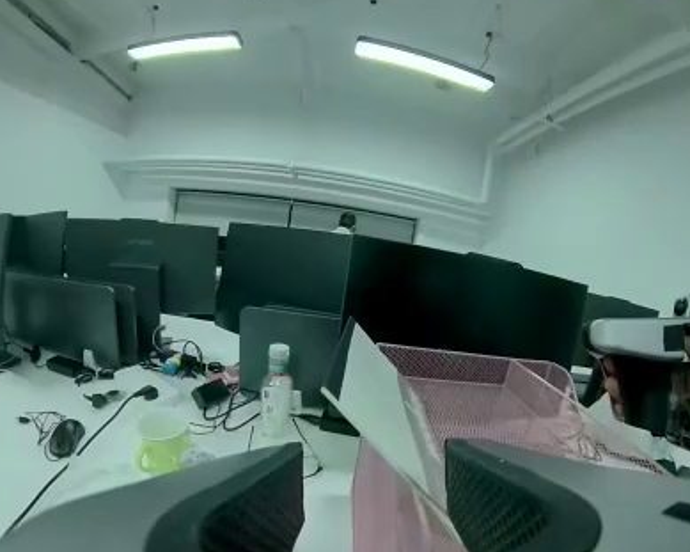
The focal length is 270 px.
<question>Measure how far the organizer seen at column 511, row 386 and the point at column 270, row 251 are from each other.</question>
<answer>Roughly 73.4 centimetres.</answer>
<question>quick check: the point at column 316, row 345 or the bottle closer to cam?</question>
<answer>That's the bottle.</answer>
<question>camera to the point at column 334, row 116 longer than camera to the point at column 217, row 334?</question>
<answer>Yes</answer>
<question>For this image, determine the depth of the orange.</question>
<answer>The camera can't see the orange from here.</answer>
